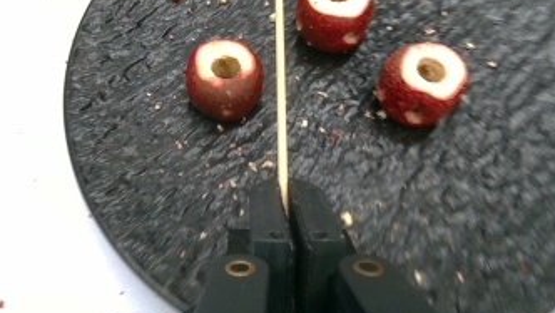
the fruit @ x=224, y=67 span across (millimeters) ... 28
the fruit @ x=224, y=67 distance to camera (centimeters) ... 13.5
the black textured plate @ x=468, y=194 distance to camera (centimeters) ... 13.1
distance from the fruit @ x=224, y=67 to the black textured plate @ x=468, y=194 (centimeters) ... 10.1
